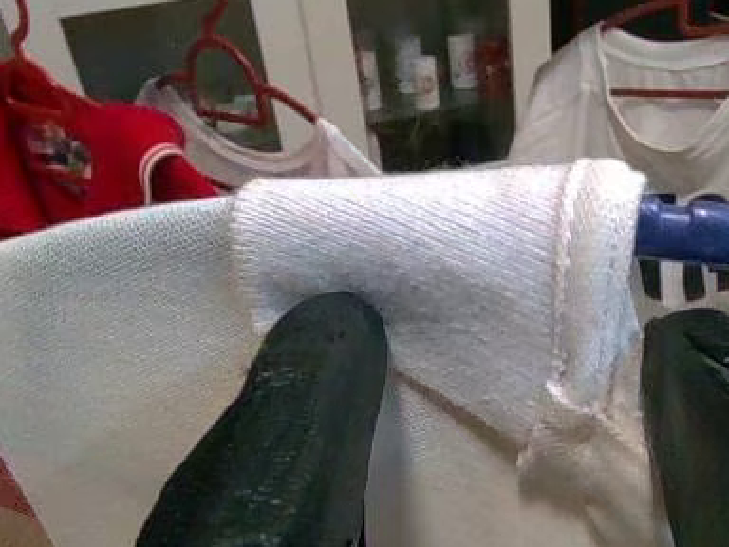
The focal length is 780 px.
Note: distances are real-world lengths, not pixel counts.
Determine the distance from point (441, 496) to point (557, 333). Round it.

4cm

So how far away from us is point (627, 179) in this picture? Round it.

9cm

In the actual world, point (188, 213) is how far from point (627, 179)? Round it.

6cm

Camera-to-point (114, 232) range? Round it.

11cm

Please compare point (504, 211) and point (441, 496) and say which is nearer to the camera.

point (504, 211)

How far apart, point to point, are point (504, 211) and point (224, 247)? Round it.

4cm

